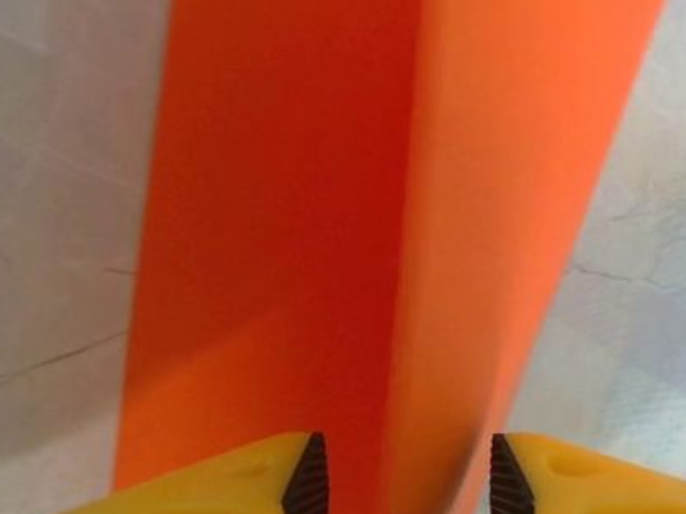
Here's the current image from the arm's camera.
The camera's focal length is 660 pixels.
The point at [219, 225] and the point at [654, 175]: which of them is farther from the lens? the point at [654, 175]
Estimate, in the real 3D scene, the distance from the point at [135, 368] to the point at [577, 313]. roughly 0.141m
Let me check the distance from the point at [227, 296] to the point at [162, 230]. roughly 0.014m
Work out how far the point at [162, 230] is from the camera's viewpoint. roughly 0.094m
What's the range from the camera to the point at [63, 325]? roughly 0.093m
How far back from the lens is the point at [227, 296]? roughly 0.099m
